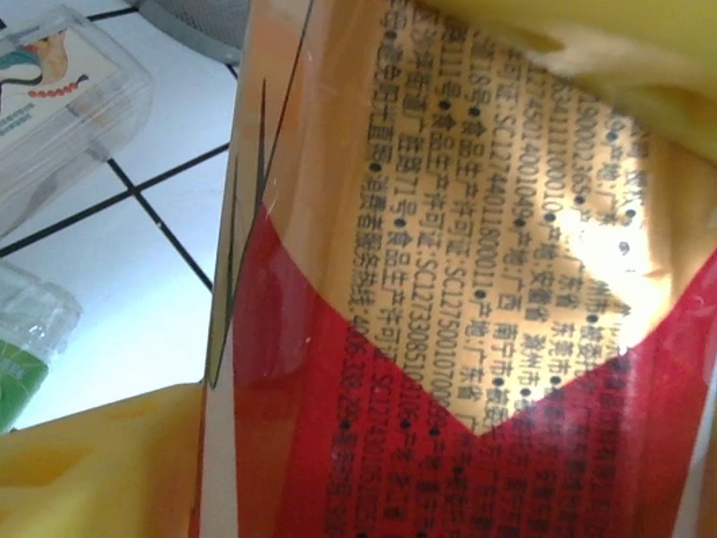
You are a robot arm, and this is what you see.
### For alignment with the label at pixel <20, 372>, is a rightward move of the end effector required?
No

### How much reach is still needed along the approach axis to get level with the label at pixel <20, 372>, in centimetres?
6.5 cm

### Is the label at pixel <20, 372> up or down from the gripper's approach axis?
Down

